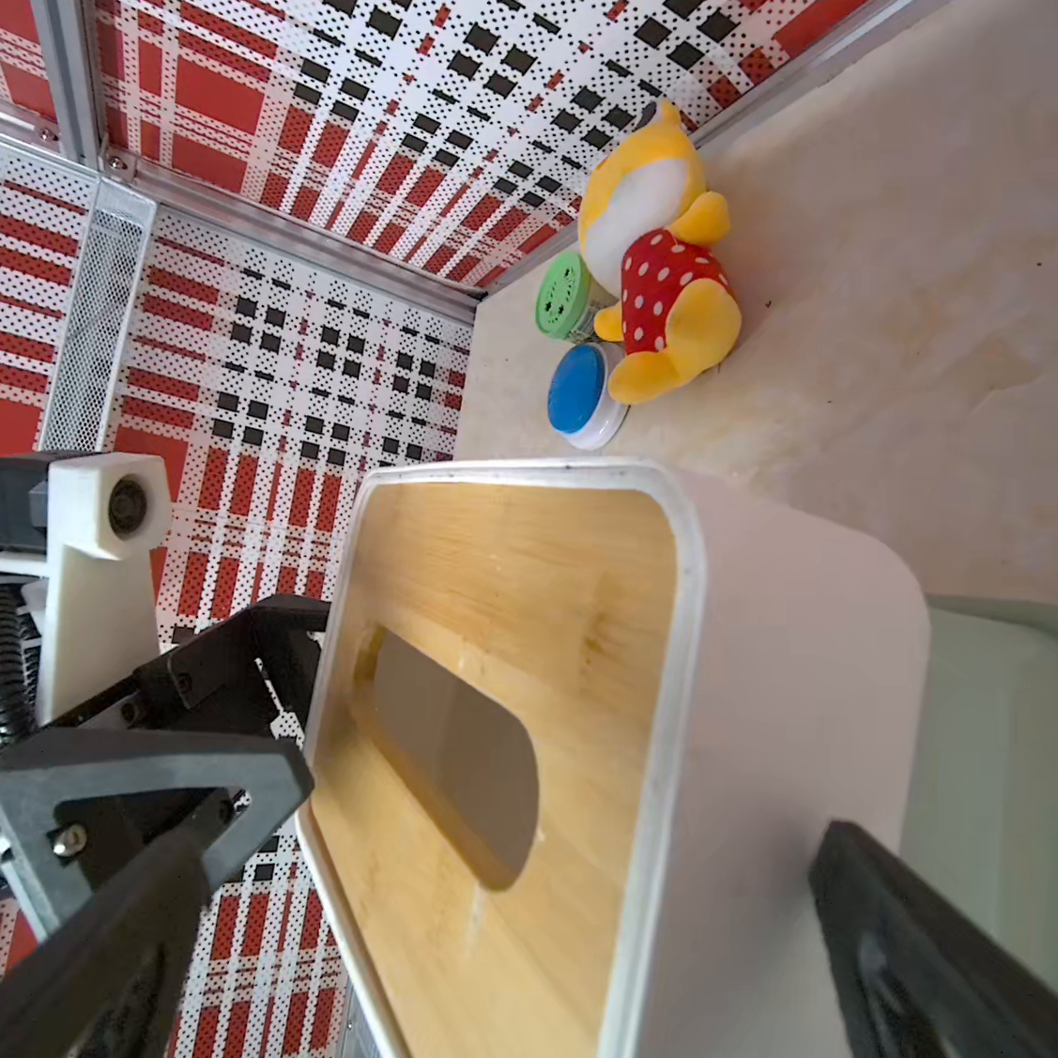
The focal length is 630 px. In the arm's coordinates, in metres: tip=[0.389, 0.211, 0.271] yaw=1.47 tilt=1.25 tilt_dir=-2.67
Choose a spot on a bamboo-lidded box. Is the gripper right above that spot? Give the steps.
Bamboo-lidded box: at (621, 669)
Where the gripper would land: (559, 876)
Offset right in the image: about 0.019 m
Offset up in the image: about 0.026 m
Image right, in the arm's axes = (cos(yaw), sin(yaw)) = (cos(1.47), sin(1.47)) = (0.101, 0.995)
Image up, in the arm's axes = (-sin(yaw), cos(yaw)) = (-0.995, 0.101)
Move = offset right * image right + offset up * image up = 0.019 * (0.101, 0.995) + 0.026 * (-0.995, 0.101) = (-0.024, 0.022) m
New position = tip + move = (0.389, 0.211) + (-0.024, 0.022) = (0.365, 0.233) m
Distance to move = sqrt((-0.024)^2 + 0.022^2) = 0.033 m
Lined up (within 0.02 m)? 0.033 >= 0.02, so no
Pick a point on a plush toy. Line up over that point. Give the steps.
Plush toy: at (652, 215)
Where the gripper would land: (559, 876)
Offset right in the image: about -0.107 m (as if seen from straight overhead; perspective puts the point's pixel right of the landing spot)
Offset up in the image: about 0.365 m
Image right, in the arm's axes = (cos(yaw), sin(yaw)) = (cos(1.47), sin(1.47)) = (0.101, 0.995)
Image up, in the arm's axes = (-sin(yaw), cos(yaw)) = (-0.995, 0.101)
Move = offset right * image right + offset up * image up = -0.107 * (0.101, 0.995) + 0.365 * (-0.995, 0.101) = (-0.374, -0.070) m
New position = tip + move = (0.389, 0.211) + (-0.374, -0.070) = (0.015, 0.141) m
Distance to move = sqrt((-0.374)^2 + (-0.070)^2) = 0.380 m
Lined up before moving (within 0.02 m)? 0.380 >= 0.02, so no
